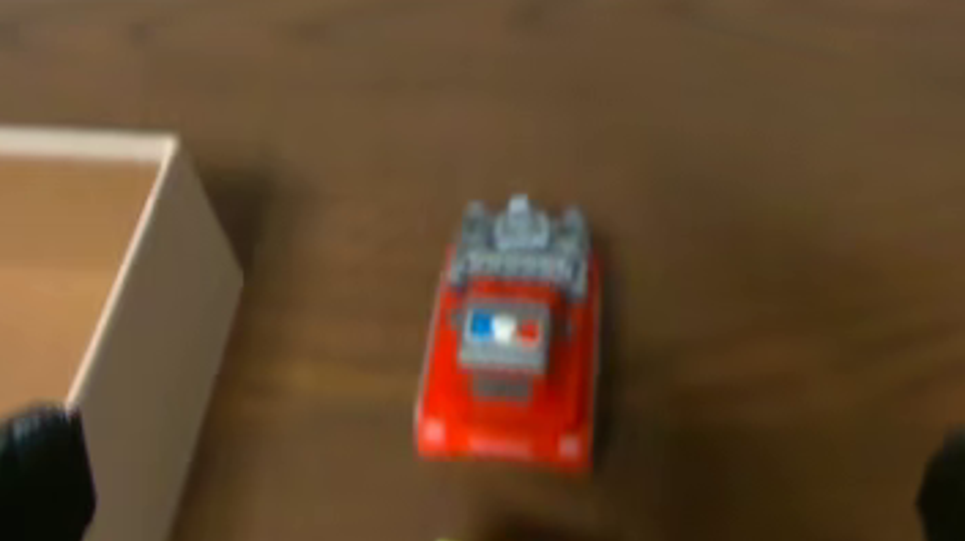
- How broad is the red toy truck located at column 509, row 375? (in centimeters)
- About 6.4 centimeters
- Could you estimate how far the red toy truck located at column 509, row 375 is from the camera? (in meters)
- About 0.308 meters
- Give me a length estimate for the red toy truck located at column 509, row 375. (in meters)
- About 0.101 meters
